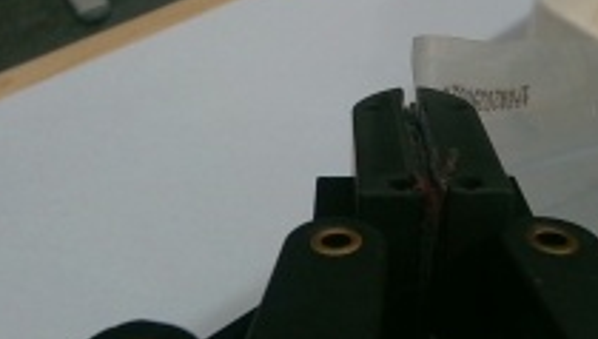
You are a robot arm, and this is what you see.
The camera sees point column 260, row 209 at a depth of 322 millimetres.
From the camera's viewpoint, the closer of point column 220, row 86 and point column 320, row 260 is point column 320, row 260.
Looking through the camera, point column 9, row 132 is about 362 millimetres away.
